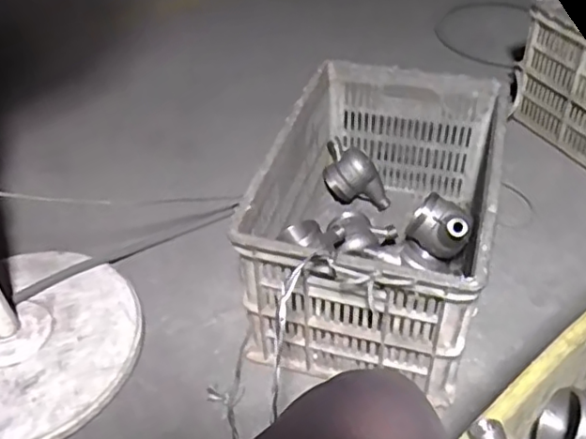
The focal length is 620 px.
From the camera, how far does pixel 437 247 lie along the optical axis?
0.907 m

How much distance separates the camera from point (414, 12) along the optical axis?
6.980 feet

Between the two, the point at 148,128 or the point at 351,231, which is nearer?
the point at 351,231

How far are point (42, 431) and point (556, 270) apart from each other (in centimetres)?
80.1

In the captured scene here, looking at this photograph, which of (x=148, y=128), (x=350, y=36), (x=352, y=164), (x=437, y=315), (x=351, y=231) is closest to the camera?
(x=437, y=315)

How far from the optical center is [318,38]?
1.980 m

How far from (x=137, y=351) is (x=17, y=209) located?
351 mm

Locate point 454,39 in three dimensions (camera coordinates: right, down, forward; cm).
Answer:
(44.4, -49.5, 171.3)

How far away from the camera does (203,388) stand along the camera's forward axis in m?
0.895

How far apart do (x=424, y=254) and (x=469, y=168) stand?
9.12 inches

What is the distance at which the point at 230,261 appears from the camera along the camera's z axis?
107.9 cm

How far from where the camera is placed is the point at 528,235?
1085 mm

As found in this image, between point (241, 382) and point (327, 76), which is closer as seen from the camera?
point (241, 382)

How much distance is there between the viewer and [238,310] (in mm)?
998

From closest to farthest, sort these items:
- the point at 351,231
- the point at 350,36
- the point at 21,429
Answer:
1. the point at 21,429
2. the point at 351,231
3. the point at 350,36

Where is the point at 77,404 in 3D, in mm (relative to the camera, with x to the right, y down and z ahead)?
(-303, 261, 876)

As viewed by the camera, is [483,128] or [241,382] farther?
[483,128]

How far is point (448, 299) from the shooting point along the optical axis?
72.1cm

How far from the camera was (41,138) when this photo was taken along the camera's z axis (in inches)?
59.17

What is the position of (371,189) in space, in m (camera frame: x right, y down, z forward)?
(0.140, -0.053, 1.109)

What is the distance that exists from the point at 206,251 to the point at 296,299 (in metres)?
0.331

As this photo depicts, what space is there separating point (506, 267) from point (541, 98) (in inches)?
15.81

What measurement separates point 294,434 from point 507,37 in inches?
57.99
